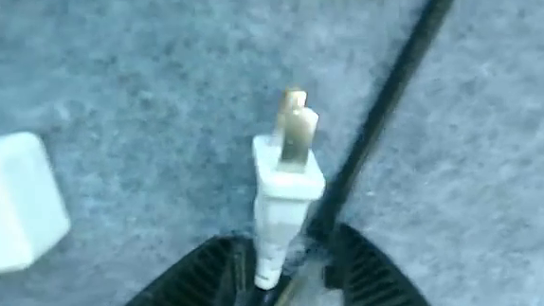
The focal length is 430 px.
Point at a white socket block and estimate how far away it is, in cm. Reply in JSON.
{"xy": [13, 207], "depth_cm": 10.4}
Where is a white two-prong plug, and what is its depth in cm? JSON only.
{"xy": [286, 171], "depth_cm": 10.2}
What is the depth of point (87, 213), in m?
0.123
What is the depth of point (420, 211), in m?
0.122
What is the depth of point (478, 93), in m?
0.110
